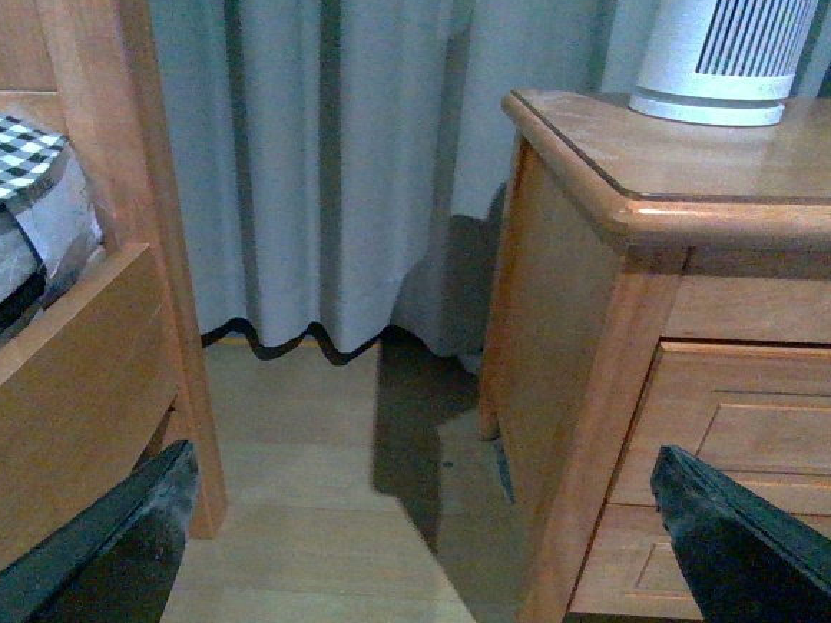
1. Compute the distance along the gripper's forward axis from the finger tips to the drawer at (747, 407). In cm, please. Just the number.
23.0
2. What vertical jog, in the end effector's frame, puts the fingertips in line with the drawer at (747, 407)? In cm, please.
down by 15.7
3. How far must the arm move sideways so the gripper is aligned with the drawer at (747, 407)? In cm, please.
right by 24.3
